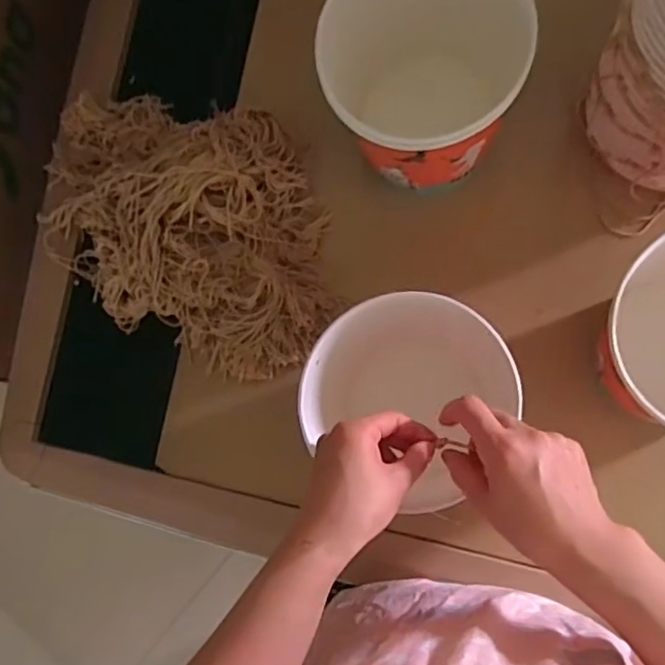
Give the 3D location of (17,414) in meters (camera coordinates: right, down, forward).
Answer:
(-0.329, 0.089, 0.645)

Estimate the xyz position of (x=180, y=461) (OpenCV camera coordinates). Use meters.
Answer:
(-0.155, 0.134, 0.625)

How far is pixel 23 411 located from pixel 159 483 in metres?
0.170

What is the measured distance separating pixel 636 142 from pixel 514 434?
301mm

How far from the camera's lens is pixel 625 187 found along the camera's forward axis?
0.586 meters

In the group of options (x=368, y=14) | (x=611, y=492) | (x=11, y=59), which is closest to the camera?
(x=368, y=14)

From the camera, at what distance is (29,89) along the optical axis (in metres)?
0.792

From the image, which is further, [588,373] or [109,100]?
[109,100]

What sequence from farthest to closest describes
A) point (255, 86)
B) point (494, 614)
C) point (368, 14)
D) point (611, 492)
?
point (255, 86) → point (611, 492) → point (368, 14) → point (494, 614)

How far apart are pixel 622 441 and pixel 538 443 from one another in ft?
0.739

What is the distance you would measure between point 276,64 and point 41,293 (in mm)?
340

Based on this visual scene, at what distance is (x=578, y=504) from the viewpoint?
0.368 meters

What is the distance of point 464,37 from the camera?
0.500 metres

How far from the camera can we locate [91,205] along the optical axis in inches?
24.87

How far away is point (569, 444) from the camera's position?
396 millimetres

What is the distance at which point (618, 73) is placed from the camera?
0.510 metres

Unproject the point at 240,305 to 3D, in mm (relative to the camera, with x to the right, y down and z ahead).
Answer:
(-88, -22, 604)

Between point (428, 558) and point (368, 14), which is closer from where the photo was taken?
point (368, 14)

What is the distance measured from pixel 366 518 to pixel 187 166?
36.1 cm

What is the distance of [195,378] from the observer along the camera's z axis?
62.8cm

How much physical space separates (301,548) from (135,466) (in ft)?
1.332

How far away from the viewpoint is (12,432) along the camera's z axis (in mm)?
641

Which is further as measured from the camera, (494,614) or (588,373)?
(588,373)
